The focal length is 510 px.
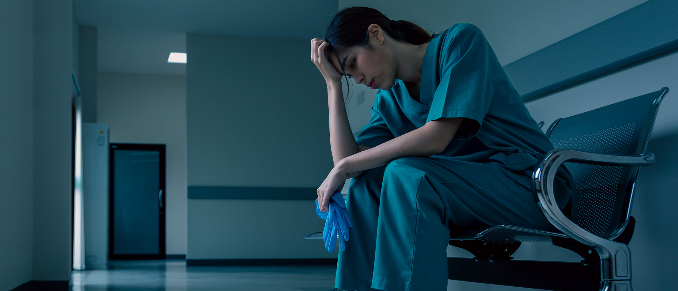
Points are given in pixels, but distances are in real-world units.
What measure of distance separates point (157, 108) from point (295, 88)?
3142 millimetres

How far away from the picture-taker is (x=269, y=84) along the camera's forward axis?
678 centimetres

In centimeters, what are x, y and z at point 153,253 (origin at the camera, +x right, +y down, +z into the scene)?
(-318, 185, 864)

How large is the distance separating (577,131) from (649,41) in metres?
0.31

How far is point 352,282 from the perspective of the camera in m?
1.09

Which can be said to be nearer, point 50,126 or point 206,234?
point 50,126

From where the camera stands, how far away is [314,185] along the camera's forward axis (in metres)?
6.78

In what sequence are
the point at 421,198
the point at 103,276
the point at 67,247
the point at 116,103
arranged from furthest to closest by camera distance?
the point at 116,103, the point at 103,276, the point at 67,247, the point at 421,198

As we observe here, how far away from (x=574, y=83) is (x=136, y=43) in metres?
6.51

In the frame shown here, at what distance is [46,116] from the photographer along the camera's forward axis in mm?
3276

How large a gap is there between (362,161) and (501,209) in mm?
315

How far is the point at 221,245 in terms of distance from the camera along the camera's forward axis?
21.2 ft

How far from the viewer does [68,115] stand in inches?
131

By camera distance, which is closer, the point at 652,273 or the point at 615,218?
the point at 615,218

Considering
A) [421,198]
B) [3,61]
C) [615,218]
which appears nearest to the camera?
[421,198]

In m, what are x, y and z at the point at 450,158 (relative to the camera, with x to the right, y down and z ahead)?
(0.24, 0.03, 1.10)

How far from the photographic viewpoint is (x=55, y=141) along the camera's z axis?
3.28 metres

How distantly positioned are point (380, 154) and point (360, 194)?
99 millimetres

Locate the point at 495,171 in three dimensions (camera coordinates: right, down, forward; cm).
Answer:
(34, 6, 109)

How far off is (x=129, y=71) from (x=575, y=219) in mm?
8527

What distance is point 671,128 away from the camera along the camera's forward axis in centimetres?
144

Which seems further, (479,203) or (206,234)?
(206,234)

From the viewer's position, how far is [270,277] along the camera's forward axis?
441cm
